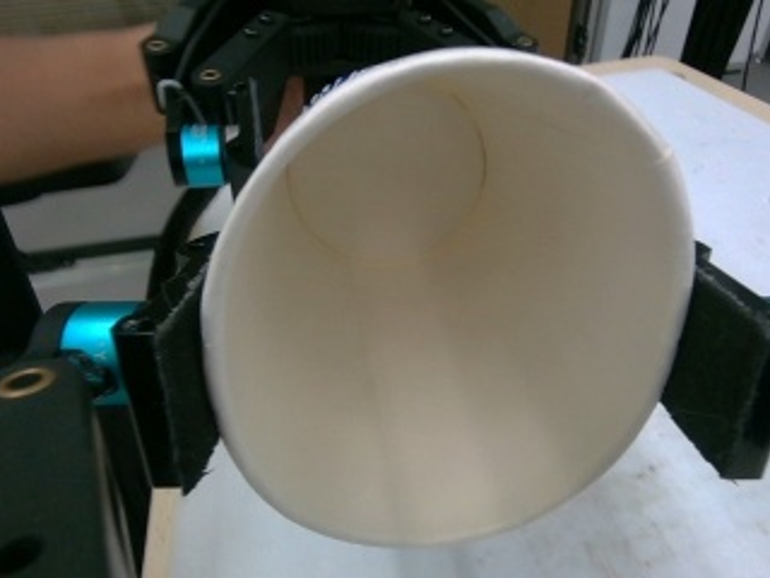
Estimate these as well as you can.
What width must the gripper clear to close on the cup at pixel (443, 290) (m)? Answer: The real width of the cup at pixel (443, 290) is roughly 0.081 m.
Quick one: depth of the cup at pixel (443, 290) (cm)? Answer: From the lens, the cup at pixel (443, 290) is about 16.3 cm away.
